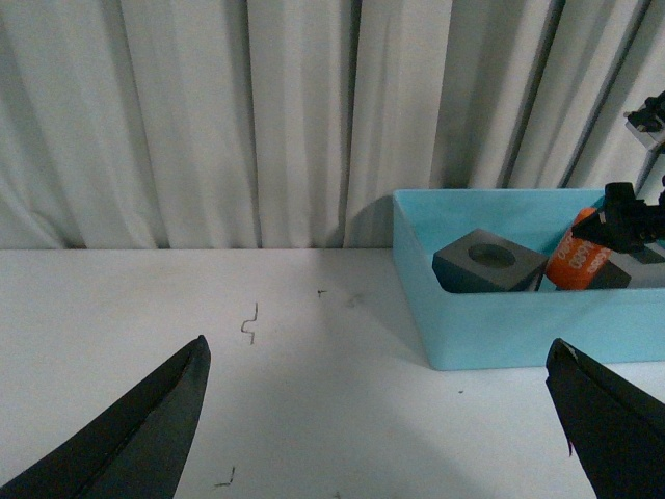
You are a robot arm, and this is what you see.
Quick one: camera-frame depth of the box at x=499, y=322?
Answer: roughly 0.378 m
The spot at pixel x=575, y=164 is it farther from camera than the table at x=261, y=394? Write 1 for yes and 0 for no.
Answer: 1
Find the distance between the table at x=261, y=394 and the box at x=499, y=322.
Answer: roughly 0.232 m
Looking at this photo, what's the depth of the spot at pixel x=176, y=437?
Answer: roughly 0.084 m
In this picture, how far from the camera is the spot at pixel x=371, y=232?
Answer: roughly 0.603 m
